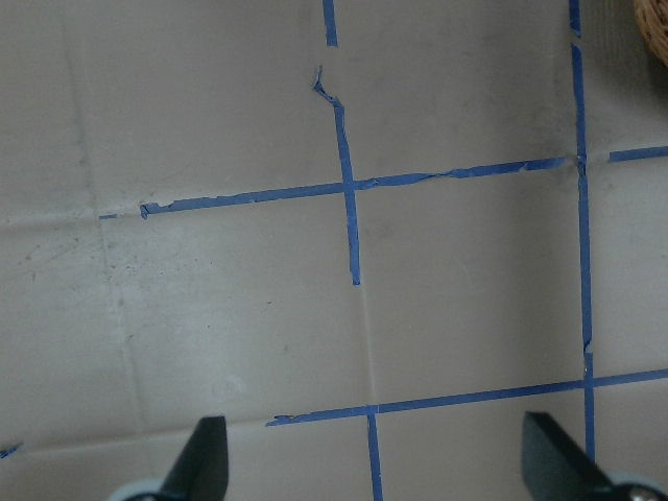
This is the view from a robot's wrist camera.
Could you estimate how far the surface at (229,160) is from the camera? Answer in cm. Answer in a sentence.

Looking through the camera, the surface at (229,160) is about 47.5 cm away.

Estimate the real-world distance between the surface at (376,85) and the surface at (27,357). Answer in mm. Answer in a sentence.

Taking depth into account, the surface at (376,85) and the surface at (27,357) are 452 mm apart.

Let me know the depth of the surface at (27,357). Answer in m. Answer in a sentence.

In camera coordinates, the surface at (27,357) has a depth of 0.498 m.

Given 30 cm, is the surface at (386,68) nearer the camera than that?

No

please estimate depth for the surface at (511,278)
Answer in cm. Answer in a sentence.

The surface at (511,278) is at a depth of 50.2 cm.

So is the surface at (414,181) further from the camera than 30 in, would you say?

No

